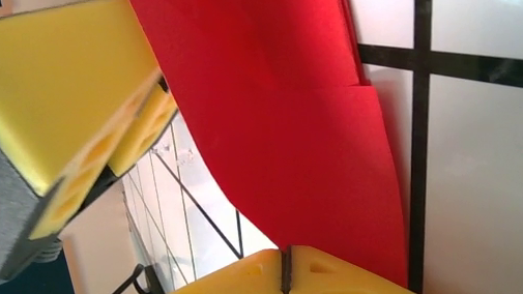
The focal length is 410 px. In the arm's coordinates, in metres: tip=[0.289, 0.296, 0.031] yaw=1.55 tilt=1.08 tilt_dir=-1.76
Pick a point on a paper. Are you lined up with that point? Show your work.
Paper: at (259, 75)
Where the gripper would land if it went straight down: (328, 256)
Gap right in the picture: about -0.023 m
Gap up in the picture: about 0.041 m
Picture right, in the arm's axes = (cos(yaw), sin(yaw)) = (cos(1.55), sin(1.55)) = (0.021, 1.000)
Picture up, in the arm's axes = (-sin(yaw), cos(yaw)) = (-1.000, 0.021)
Move = gap right * picture right + gap up * picture up = -0.023 * (0.021, 1.000) + 0.041 * (-1.000, 0.021) = (-0.041, -0.022) m
Goal = tip + move = (0.289, 0.296) + (-0.041, -0.022) = (0.248, 0.274) m
Length of the move = sqrt((-0.041)^2 + (-0.022)^2) = 0.047 m
Lined up (within 0.02 m)? 0.047 >= 0.02, so no
